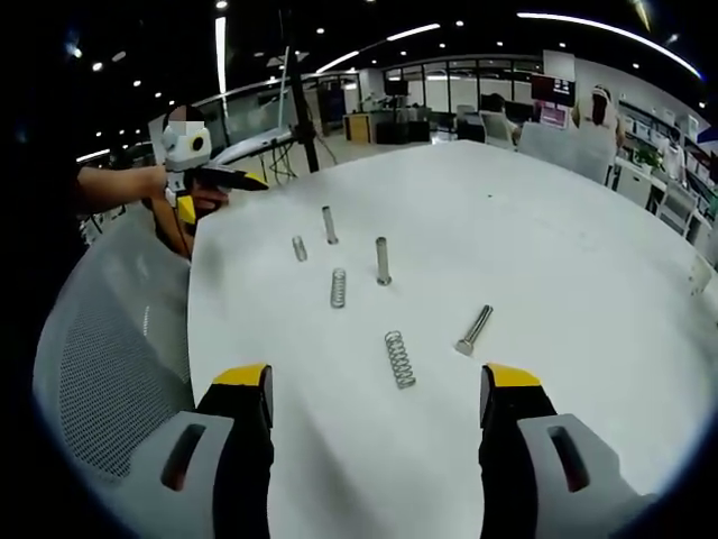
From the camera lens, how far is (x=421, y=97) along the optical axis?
16.813 ft

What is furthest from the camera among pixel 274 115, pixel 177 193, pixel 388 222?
pixel 274 115

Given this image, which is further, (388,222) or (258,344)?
(388,222)

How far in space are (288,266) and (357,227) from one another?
13.2 centimetres

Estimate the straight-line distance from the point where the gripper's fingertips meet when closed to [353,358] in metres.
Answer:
0.082

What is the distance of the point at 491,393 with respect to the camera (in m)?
0.063

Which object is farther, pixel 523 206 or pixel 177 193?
pixel 523 206

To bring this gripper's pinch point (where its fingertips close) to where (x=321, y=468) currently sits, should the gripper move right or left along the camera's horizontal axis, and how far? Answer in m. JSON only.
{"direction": "left", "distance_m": 0.038}

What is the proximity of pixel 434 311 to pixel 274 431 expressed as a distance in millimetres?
190

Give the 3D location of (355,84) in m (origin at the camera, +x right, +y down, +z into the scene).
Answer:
(-0.356, -4.897, 5.084)

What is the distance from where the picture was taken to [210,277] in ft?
1.071

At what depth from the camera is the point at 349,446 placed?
0.456 ft

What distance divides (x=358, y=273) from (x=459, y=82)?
263.10 inches

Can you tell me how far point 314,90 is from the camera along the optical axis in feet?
16.066

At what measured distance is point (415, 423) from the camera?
0.149 meters

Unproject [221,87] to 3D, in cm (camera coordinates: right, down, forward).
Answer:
(-363.9, -443.8, 378.0)

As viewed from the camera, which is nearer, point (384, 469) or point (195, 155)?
point (384, 469)

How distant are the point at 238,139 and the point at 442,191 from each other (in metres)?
5.938

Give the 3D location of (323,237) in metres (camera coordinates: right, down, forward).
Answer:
(-0.071, -0.046, 0.376)

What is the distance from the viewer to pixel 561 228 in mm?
331

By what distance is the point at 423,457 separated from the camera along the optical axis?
0.126 m

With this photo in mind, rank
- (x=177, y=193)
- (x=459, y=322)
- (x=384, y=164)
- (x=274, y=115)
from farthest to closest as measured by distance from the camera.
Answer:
(x=274, y=115) → (x=384, y=164) → (x=177, y=193) → (x=459, y=322)

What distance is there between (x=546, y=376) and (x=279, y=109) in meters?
0.696

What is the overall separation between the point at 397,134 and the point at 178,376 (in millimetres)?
5674

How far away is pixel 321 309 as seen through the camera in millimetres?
255

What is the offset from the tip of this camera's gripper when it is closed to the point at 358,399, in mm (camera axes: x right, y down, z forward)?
(-12, 46, 46)

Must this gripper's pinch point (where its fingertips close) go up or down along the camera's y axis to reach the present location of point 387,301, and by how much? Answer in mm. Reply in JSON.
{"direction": "up", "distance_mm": 24}
